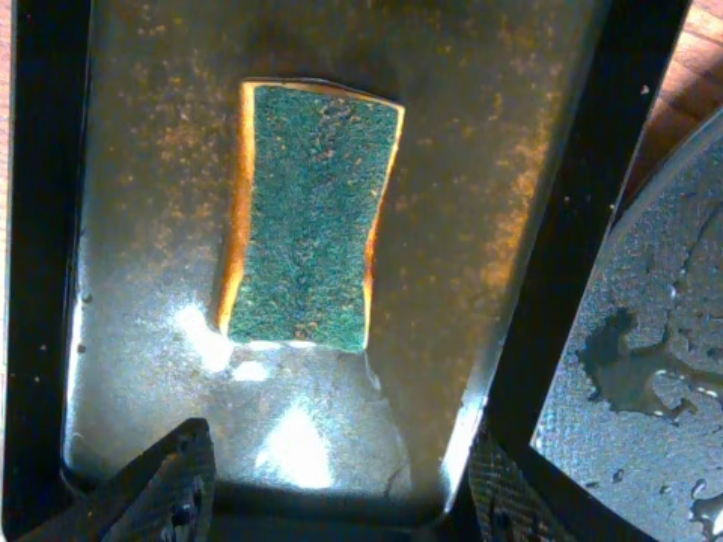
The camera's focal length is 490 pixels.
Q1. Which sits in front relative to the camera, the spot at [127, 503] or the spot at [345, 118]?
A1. the spot at [127, 503]

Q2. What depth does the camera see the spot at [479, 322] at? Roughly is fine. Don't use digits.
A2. twenty-one centimetres

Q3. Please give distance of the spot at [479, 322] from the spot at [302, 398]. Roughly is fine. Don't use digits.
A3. eight centimetres

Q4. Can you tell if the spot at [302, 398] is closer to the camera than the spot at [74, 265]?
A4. no

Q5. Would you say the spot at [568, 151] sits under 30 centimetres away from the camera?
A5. yes

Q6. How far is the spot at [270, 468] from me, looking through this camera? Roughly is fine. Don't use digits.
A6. twenty-one centimetres

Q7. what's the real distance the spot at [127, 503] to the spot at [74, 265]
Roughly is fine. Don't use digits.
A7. fourteen centimetres

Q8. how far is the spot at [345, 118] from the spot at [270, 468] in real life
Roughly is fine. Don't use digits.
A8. fifteen centimetres

